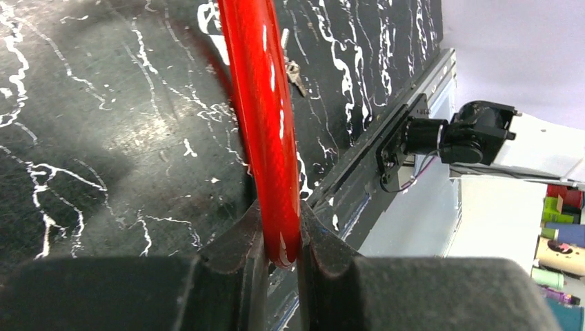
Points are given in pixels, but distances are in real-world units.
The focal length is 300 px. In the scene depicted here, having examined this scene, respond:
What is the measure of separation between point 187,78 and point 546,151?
440 millimetres

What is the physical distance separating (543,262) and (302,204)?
303.8 centimetres

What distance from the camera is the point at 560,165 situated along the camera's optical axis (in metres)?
0.38

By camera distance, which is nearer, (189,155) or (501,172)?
(189,155)

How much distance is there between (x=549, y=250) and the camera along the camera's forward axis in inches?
91.55

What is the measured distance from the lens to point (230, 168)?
25.6 cm

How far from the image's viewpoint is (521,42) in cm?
57.2

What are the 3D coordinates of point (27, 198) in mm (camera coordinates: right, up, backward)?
(-140, -16, -159)

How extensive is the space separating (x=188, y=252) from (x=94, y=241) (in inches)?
2.75

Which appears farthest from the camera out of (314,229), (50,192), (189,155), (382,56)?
(382,56)

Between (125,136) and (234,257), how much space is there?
152mm

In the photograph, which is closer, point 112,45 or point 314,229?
point 314,229

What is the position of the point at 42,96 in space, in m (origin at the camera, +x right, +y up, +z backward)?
(-0.131, 0.038, -0.157)

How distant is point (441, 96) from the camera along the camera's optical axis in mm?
645

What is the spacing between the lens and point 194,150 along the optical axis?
0.751 ft

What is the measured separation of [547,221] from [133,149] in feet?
11.01

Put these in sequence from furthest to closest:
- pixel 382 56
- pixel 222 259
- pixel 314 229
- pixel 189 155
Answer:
1. pixel 382 56
2. pixel 189 155
3. pixel 314 229
4. pixel 222 259

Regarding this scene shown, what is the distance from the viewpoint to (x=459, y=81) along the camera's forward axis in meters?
0.69

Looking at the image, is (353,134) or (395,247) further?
(395,247)

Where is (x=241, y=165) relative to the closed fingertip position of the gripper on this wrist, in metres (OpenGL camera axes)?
(-0.038, 0.021, -0.115)

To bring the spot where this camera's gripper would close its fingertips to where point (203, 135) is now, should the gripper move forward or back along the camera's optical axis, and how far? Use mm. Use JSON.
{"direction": "forward", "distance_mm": 83}

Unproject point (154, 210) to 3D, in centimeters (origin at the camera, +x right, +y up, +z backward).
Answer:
(-9.4, -3.0, -21.2)

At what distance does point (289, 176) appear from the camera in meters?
0.09

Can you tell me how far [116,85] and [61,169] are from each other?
59mm

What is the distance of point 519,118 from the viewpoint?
1.332 feet

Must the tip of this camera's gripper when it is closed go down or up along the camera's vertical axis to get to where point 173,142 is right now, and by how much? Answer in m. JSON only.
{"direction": "up", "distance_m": 0.036}

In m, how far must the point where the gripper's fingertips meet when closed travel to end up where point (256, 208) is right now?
0.03
